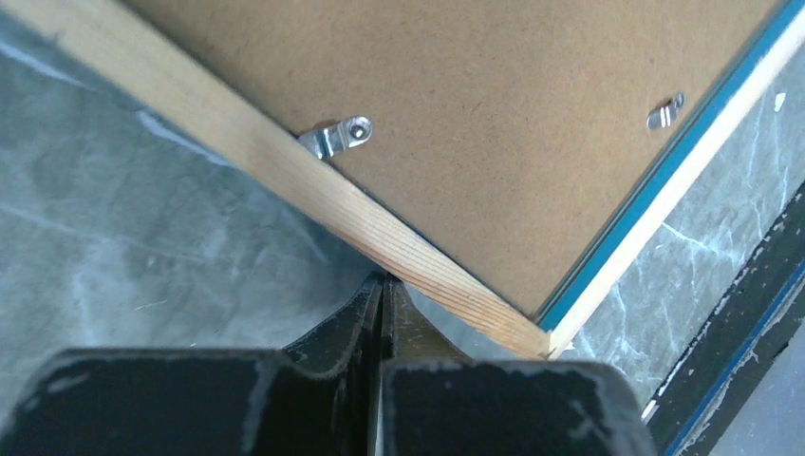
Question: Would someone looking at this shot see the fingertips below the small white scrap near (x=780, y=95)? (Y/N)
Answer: Y.

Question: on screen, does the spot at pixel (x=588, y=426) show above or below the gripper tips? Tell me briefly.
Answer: The spot at pixel (x=588, y=426) appears below the gripper tips in the camera image.

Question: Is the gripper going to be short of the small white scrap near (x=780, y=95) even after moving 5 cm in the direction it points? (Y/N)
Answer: Y

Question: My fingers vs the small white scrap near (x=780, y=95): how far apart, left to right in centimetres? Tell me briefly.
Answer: 20.9 cm right or so.

